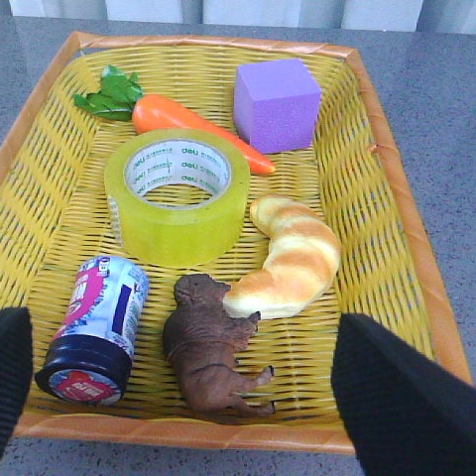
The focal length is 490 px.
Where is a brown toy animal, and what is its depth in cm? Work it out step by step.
Pixel: (213, 342)
Edges: (212, 278), (222, 412)
Span in the image = sqrt((222 - 212)^2 + (412 - 278)^2) = 134 px
Physical span ≈ 8.1 cm
Distance = focal length * physical span / span in the image = 490 * 8.1 / 134 = 29.6 cm
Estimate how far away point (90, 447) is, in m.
0.281
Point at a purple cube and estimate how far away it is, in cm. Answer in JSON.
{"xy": [276, 103], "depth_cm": 41.3}
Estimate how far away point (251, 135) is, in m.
0.433
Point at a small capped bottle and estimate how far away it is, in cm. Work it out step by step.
Pixel: (96, 328)
Edges: (73, 400), (130, 261)
Span in the image = sqrt((130 - 73)^2 + (400 - 261)^2) = 150 px
Physical span ≈ 8.7 cm
Distance = focal length * physical span / span in the image = 490 * 8.7 / 150 = 28.4 cm
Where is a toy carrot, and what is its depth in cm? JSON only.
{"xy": [182, 122], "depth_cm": 43.5}
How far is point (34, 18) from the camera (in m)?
0.662
